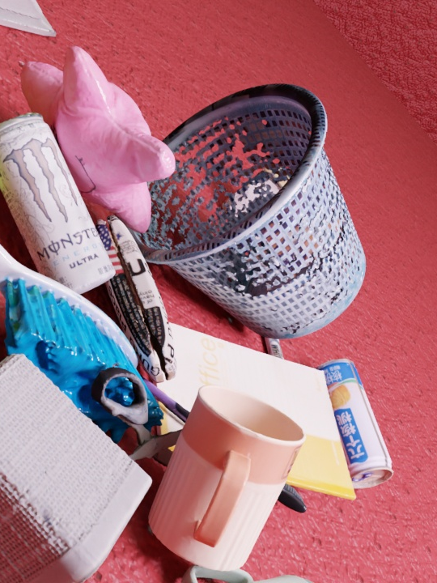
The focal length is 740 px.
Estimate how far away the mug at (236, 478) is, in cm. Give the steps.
Endpoints: (261, 400), (188, 562)
Actual size ~ 12.4 cm
Size in pixels = sqrt((261 - 188)**2 + (562 - 400)**2) = 178 px
Depth = focal length * actual size / size in pixels = 740 * 12.4 / 178 = 51.6 cm
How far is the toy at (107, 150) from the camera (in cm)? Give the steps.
Endpoints: (24, 64), (147, 228)
Actual size ~ 18.1 cm
Size in pixels = sqrt((147 - 24)**2 + (228 - 64)**2) = 205 px
Depth = focal length * actual size / size in pixels = 740 * 18.1 / 205 = 65.3 cm
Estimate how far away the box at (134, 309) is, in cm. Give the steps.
Endpoints: (106, 219), (166, 380)
Actual size ~ 15.0 cm
Size in pixels = sqrt((166 - 106)**2 + (380 - 219)**2) = 172 px
Depth = focal length * actual size / size in pixels = 740 * 15.0 / 172 = 64.5 cm
